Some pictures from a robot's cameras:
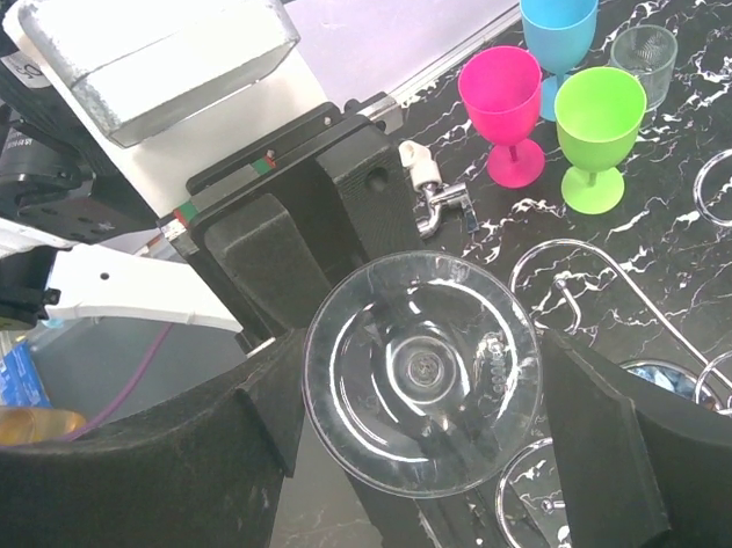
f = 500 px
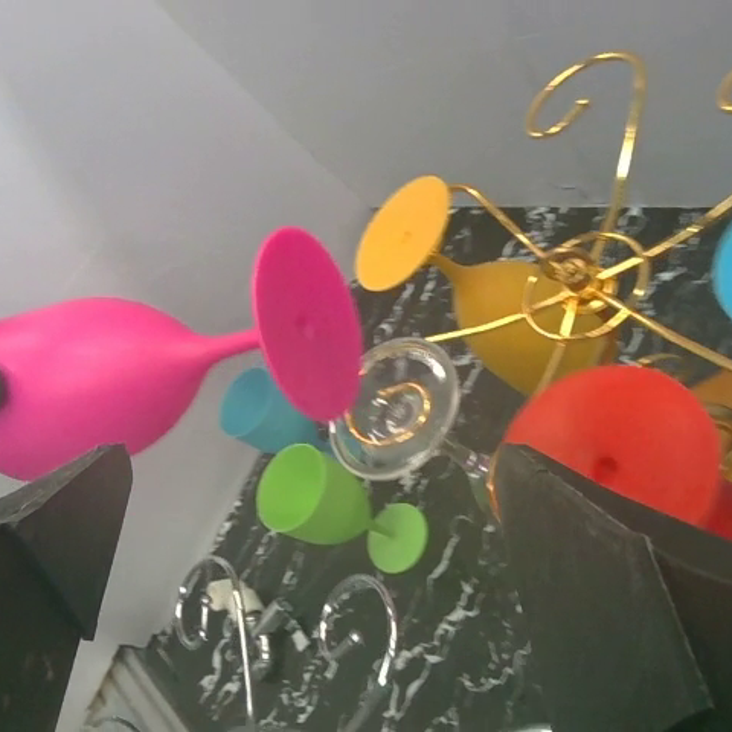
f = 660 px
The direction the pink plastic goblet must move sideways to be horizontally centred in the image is right.
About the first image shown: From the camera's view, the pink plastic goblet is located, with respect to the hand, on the right.
